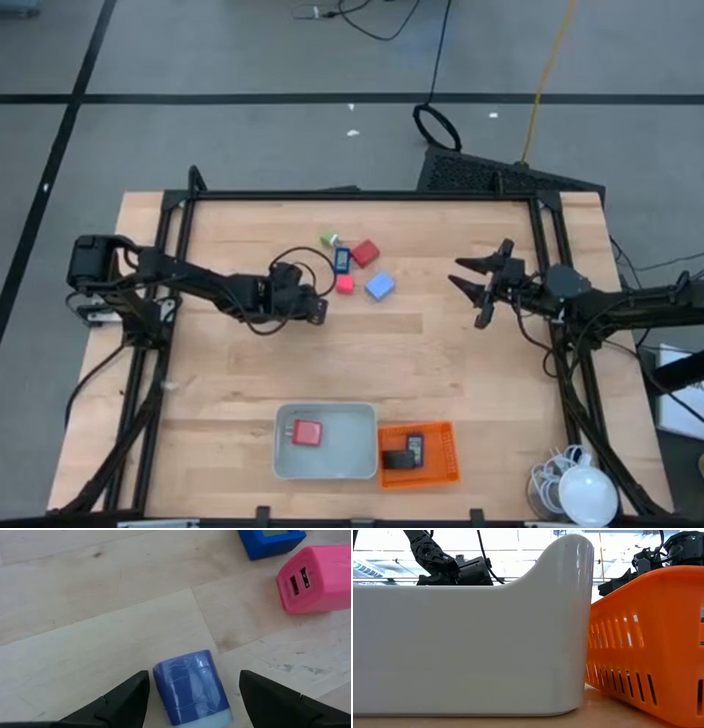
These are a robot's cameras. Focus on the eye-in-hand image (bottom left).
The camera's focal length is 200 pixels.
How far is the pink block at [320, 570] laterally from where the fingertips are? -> From here, 0.068 metres right.
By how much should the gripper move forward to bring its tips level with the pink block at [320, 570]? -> The pink block at [320, 570] is 0.016 metres ahead.
